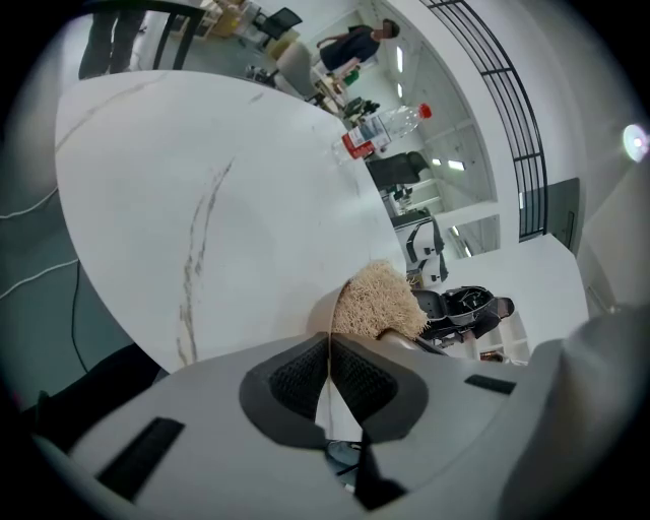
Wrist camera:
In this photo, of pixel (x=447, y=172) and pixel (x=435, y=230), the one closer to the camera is pixel (x=435, y=230).
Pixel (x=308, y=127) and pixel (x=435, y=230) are 2175 millimetres apart.
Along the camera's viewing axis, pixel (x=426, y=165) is 1318 millimetres out.
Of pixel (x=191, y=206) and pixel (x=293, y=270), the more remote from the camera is pixel (x=293, y=270).
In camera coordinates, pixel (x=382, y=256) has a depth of 407 millimetres.
